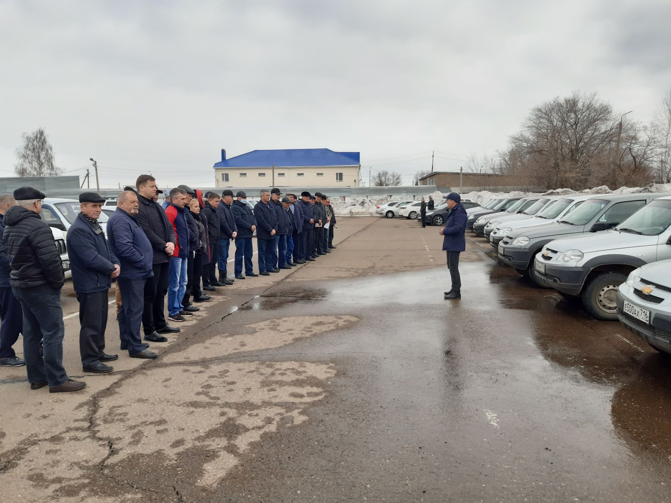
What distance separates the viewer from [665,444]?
335 centimetres

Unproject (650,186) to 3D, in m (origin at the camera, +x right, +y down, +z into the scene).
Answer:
(15.58, -3.20, 22.97)

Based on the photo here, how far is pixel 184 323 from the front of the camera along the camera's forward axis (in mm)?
6738

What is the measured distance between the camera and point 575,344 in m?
5.66

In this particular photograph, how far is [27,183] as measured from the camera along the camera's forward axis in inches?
1352

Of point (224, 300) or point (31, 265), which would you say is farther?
point (224, 300)

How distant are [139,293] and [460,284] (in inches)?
209

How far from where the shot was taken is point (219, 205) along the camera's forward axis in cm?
966

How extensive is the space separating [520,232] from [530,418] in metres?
6.52

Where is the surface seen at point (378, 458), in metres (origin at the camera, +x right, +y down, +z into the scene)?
(0.29, 1.40, 3.15)

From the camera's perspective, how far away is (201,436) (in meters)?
3.46

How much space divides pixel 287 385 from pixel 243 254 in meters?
6.73

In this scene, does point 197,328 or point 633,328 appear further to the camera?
point 197,328

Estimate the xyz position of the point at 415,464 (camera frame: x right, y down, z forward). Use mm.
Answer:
(532, 1410, 3084)

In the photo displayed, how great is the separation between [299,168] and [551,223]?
5506 centimetres

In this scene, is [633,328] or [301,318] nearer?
[633,328]

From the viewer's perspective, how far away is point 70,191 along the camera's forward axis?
3978 cm

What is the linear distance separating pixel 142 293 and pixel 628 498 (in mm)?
4872

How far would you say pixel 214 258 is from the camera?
9383mm

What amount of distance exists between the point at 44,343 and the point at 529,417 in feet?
14.1

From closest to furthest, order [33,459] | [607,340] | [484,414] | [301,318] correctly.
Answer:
[33,459]
[484,414]
[607,340]
[301,318]

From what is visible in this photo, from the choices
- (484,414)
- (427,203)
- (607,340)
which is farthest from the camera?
(427,203)

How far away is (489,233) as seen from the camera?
16609mm
